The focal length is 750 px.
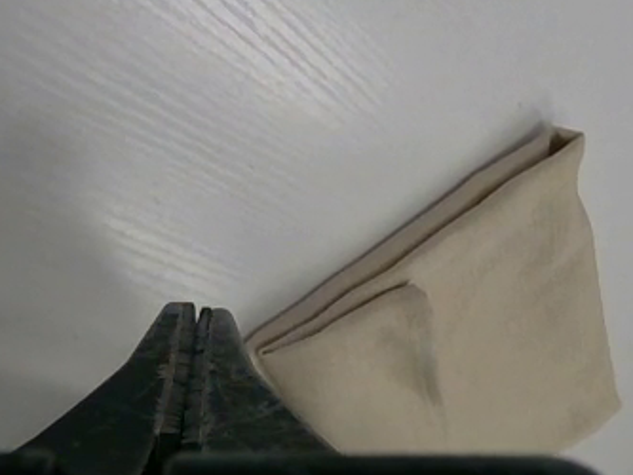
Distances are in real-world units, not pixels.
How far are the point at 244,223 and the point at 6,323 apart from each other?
0.312ft

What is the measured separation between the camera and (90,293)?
0.263m

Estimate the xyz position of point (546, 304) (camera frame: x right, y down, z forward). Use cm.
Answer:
(12.1, 3.6, 41.3)

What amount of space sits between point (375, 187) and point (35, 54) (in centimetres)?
15.1

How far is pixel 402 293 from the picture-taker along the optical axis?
346 mm

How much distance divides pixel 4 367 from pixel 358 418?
180 mm

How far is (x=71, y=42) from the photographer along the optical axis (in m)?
0.218

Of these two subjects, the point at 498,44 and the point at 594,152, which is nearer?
the point at 498,44

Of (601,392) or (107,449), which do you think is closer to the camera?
(107,449)

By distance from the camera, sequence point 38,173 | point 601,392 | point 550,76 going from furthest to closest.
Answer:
point 601,392 → point 550,76 → point 38,173

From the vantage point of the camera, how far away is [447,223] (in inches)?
13.67

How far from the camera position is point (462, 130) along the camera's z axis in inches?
12.81

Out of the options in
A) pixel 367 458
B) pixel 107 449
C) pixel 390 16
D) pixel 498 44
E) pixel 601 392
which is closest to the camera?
pixel 367 458

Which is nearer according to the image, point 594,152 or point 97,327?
point 97,327

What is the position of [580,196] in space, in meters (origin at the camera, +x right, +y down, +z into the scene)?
(0.132, -0.021, 0.393)

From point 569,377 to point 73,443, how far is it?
1.419ft

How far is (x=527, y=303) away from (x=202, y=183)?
21.0 cm

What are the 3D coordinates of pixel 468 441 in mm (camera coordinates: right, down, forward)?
(86, 117, 440)

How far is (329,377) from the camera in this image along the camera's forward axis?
1.141ft

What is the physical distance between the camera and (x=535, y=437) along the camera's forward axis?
0.483 m

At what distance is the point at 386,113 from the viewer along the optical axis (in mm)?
298

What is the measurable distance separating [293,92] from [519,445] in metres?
0.306

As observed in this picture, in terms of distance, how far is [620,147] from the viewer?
1.283ft
